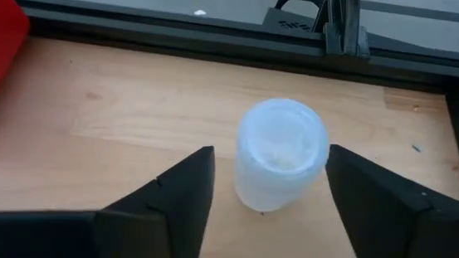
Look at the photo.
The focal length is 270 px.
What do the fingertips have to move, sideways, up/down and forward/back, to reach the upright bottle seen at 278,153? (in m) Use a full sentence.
For the tool tip to get to the upright bottle seen at 278,153, move it 0.001 metres to the right, 0.011 metres up and 0.016 metres back.
